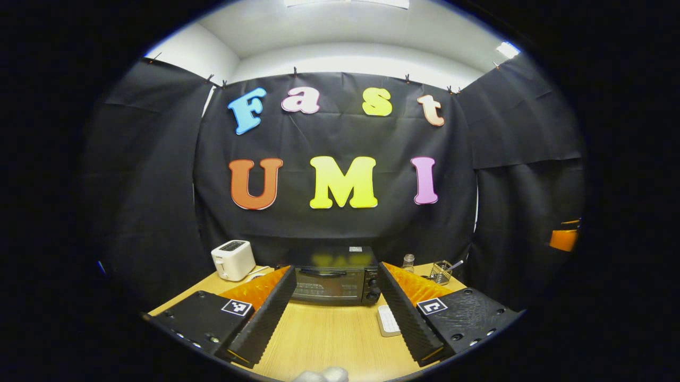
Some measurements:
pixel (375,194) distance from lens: 85 centimetres.
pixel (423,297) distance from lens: 8 centimetres.
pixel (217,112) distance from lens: 75 centimetres.
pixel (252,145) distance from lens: 81 centimetres.
